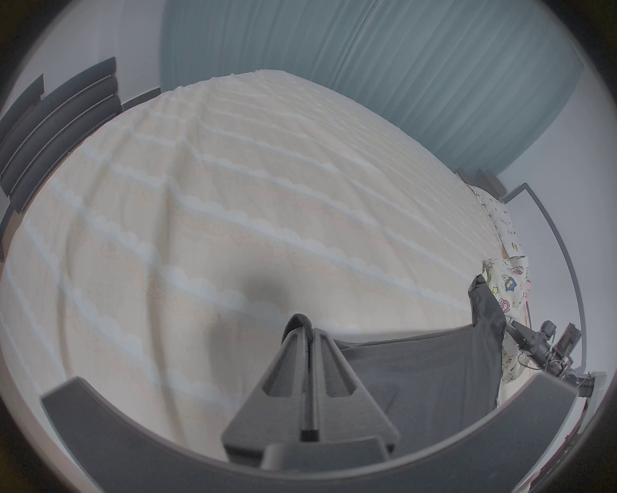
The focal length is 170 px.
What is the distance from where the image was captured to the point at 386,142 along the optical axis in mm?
487

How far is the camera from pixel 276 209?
0.183 m

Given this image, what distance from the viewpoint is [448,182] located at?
24.51 inches

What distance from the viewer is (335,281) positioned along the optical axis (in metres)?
0.168

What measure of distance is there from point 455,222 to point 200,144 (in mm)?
642

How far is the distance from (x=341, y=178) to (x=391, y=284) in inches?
6.90

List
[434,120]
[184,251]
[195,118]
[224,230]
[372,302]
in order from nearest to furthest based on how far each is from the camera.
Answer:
[184,251], [224,230], [372,302], [195,118], [434,120]

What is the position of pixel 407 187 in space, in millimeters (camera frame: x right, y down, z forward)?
(242, -141, 350)

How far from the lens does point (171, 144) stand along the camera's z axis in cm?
17.0

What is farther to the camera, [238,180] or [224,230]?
[238,180]

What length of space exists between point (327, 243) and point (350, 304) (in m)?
0.070

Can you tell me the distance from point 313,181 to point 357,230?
93 millimetres

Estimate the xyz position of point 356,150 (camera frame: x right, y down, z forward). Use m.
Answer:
(0.113, -0.216, 0.336)

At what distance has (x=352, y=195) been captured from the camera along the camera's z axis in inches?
9.63

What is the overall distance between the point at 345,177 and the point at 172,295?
0.914 feet

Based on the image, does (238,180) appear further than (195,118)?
No

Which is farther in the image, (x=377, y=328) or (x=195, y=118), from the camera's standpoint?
(x=195, y=118)

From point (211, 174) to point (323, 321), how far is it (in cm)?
20.4

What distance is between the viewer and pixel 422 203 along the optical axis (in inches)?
13.47

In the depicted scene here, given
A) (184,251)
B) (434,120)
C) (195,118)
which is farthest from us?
(434,120)

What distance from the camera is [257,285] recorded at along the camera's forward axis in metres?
0.140

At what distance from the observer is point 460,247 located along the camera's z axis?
1.096 feet

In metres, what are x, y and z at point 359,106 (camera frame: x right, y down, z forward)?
(0.274, -0.736, 0.689)
